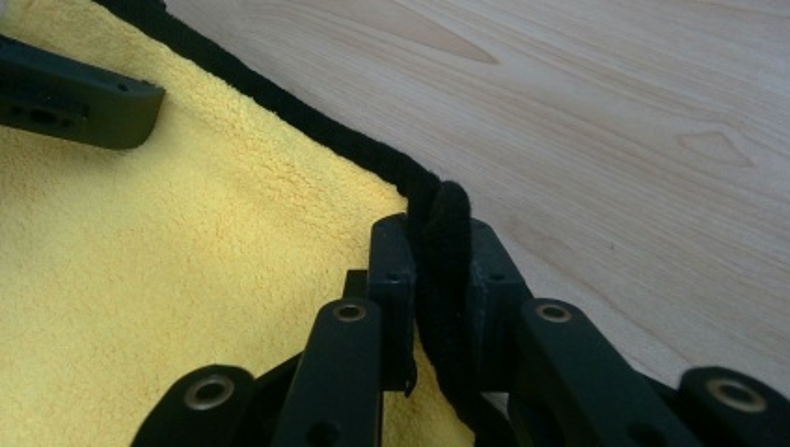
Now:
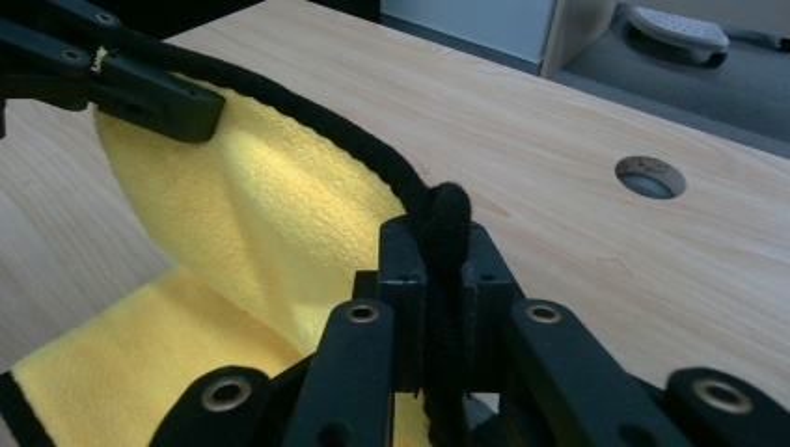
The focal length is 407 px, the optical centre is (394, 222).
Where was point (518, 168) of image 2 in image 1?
out of view
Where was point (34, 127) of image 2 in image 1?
out of view
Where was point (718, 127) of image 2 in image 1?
out of view
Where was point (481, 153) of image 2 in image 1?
out of view
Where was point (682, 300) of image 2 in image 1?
out of view
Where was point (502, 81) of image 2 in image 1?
out of view
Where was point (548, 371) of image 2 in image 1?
on the gripper
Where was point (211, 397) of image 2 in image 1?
on the gripper
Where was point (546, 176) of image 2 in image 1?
out of view
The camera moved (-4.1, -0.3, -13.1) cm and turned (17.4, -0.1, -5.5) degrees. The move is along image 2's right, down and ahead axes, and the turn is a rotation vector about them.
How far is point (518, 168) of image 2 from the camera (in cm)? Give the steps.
Same point in image 1: out of view, so can't triangulate
Depth ≈ 31.9 cm
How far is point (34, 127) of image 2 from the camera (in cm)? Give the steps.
Same point in image 1: out of view, so can't triangulate
Depth ≈ 38.5 cm
